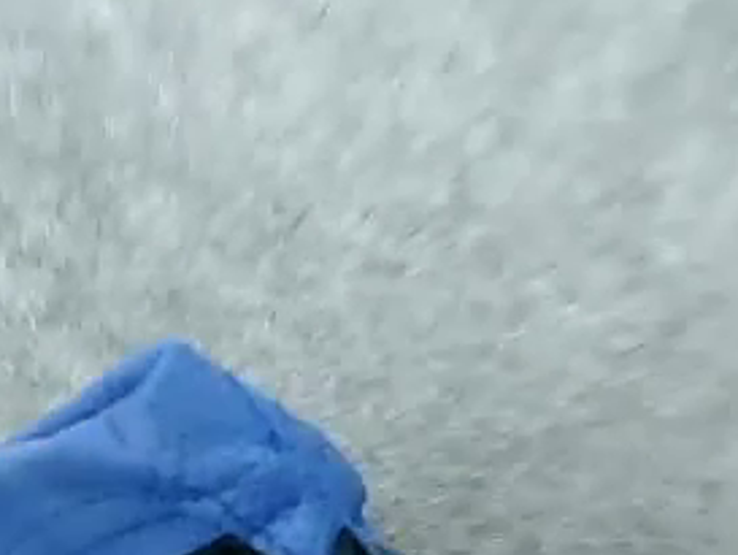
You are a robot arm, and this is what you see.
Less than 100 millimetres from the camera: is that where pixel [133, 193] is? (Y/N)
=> N
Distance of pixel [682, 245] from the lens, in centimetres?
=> 30.8 centimetres
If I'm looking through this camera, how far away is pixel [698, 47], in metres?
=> 0.312 metres
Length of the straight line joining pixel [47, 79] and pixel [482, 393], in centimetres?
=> 12.5 centimetres
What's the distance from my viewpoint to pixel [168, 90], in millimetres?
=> 284 millimetres
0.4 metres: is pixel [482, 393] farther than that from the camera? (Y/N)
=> N
